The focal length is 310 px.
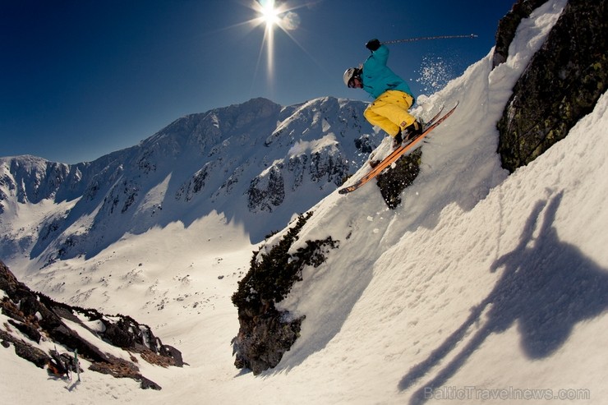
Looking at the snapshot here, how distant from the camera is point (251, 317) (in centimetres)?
1401

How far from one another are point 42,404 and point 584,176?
1558cm

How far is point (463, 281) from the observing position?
6.15 m

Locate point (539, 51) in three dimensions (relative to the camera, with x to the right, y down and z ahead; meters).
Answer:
(6.53, -4.20, 8.48)

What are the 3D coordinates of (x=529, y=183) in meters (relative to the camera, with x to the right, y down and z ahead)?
(4.82, -0.40, 6.53)

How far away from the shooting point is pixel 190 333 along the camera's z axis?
136 ft

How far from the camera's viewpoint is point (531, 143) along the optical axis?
772 cm

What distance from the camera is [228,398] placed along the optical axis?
1030 centimetres

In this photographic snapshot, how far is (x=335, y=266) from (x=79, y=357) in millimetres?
13221

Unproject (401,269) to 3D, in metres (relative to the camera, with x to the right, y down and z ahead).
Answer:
(2.85, 1.95, 8.94)

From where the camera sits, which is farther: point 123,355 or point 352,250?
point 123,355

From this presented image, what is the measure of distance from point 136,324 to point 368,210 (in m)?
22.4

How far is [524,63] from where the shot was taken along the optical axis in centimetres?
913

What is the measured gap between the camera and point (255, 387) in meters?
10.2

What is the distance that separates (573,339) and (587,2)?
26.6 feet

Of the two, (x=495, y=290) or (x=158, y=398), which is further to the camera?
(x=158, y=398)

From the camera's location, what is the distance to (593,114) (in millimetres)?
5754

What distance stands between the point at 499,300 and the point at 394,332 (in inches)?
101

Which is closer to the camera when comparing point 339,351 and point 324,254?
point 339,351

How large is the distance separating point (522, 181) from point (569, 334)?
4851mm

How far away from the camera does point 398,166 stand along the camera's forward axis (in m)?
12.7

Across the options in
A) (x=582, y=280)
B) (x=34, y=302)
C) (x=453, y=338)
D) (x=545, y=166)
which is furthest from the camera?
(x=34, y=302)

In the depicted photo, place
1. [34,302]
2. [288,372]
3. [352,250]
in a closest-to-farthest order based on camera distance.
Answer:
1. [288,372]
2. [352,250]
3. [34,302]
